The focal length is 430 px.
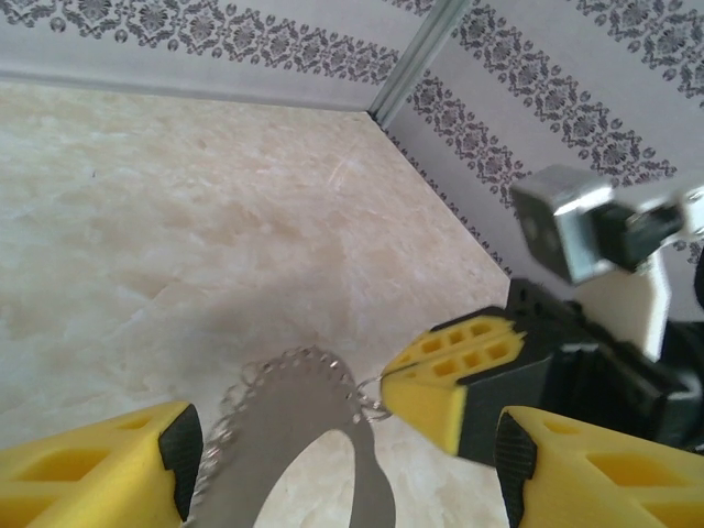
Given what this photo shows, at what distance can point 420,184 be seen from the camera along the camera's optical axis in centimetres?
70.6

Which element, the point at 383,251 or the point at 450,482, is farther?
the point at 383,251

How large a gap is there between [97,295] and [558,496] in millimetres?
328

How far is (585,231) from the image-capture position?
16.3 centimetres

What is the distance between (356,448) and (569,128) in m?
0.56

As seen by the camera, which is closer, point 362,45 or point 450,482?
point 450,482

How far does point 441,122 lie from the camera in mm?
776

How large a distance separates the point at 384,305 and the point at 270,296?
0.13m

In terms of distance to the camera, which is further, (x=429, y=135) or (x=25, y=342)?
(x=429, y=135)

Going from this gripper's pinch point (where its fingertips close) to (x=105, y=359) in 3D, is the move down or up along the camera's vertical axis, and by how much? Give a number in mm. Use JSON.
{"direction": "down", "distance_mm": 28}

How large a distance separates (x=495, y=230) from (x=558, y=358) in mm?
612

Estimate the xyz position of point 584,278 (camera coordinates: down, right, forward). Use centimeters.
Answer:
(0.4, 9.6, 17.1)

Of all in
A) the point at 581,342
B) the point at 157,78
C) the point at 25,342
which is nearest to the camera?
the point at 581,342

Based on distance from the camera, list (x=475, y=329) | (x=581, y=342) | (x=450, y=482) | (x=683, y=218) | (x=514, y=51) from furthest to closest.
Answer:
(x=514, y=51) → (x=450, y=482) → (x=475, y=329) → (x=581, y=342) → (x=683, y=218)

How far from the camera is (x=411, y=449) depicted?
0.37m

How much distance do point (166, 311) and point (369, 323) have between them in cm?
19.5

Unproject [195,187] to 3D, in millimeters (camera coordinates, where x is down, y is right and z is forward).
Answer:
(-81, -151, 437)

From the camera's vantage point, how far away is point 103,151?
40.6 centimetres

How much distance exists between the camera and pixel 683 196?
146 millimetres

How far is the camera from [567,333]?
0.588ft

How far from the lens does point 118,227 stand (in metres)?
0.36

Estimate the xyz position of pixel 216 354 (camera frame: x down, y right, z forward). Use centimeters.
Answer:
(6.7, -9.9, 33.4)

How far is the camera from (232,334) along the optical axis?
1.158 ft

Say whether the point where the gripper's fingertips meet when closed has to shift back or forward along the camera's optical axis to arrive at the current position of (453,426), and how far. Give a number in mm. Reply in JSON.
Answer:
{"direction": "forward", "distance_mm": 80}

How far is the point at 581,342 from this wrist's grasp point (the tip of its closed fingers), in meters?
0.12

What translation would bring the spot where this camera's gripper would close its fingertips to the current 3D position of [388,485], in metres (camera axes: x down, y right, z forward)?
(0.136, 0.034, 0.243)

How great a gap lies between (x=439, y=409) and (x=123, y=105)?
460 mm
